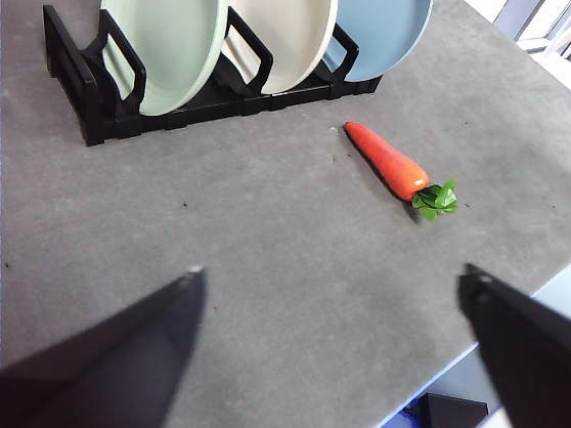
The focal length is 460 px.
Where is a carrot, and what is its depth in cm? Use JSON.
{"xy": [403, 175], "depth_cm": 54.2}
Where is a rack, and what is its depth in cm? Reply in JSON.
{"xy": [107, 117], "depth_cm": 45.6}
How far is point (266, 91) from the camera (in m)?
0.550
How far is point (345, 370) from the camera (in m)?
0.397
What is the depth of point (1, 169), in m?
0.405
